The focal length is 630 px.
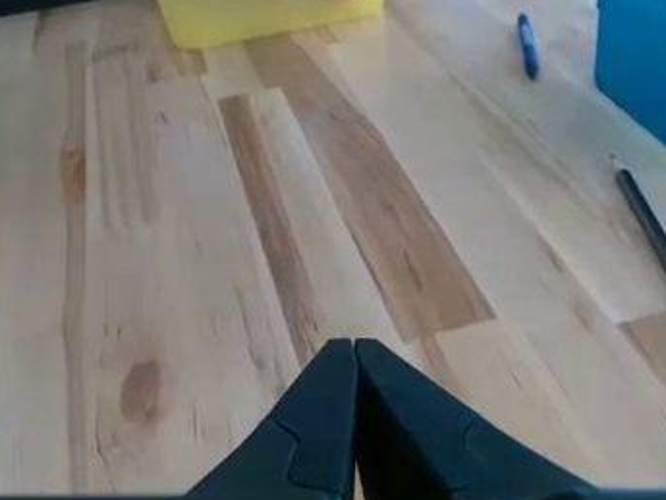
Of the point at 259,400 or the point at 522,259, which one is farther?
the point at 522,259

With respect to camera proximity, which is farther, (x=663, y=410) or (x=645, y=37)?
(x=645, y=37)

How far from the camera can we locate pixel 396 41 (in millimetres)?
464

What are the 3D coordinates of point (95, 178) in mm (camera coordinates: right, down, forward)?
(-139, -42, 358)

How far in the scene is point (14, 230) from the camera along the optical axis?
0.327 m

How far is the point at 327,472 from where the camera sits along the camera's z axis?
62 mm

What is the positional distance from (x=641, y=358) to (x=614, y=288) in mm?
38

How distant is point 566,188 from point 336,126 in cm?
13.8

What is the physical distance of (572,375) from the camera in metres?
0.248

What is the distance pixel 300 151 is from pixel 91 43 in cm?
24.0

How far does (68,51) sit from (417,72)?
0.274m

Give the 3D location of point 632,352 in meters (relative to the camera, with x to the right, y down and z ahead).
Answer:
(0.119, 0.041, 0.255)

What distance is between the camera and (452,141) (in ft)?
1.208

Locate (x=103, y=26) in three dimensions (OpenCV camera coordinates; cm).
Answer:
(-19.2, -18.7, 51.2)

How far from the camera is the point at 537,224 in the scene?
1.028ft

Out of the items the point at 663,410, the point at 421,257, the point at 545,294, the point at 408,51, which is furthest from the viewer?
the point at 408,51

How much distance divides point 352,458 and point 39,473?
0.202m

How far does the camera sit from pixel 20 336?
27.3cm

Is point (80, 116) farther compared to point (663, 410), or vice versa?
point (80, 116)

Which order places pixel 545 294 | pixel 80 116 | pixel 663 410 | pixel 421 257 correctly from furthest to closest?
pixel 80 116
pixel 421 257
pixel 545 294
pixel 663 410

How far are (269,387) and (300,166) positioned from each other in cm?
14.9

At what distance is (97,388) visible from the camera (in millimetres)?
252

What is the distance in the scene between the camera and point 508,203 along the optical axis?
1.067 feet
